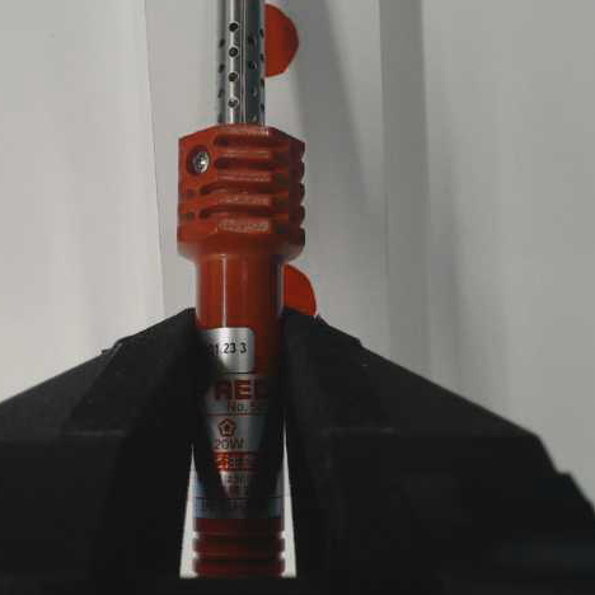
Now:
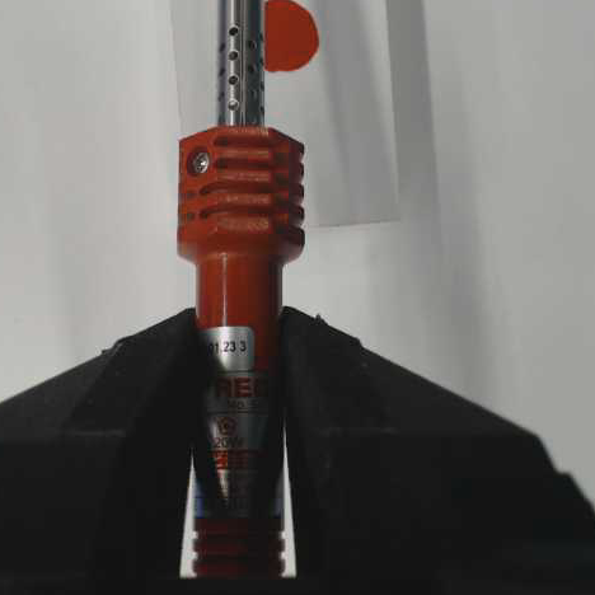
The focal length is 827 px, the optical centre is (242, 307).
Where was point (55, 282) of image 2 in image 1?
hidden
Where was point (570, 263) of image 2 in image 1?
hidden
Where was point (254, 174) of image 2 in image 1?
moved
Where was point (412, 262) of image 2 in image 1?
hidden
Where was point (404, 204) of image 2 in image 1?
hidden
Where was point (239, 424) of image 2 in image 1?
moved
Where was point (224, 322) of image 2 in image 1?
moved
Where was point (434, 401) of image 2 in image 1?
on the gripper
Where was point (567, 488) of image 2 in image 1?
on the gripper
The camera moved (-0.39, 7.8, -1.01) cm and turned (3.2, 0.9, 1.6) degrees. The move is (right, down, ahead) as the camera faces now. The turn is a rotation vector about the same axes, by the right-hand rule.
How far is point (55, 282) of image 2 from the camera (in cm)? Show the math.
Match in image 1: hidden, so can't triangulate
Depth by eye ≈ 23.1 cm
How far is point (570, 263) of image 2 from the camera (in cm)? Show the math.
Match in image 1: hidden, so can't triangulate
Depth by eye ≈ 23.0 cm
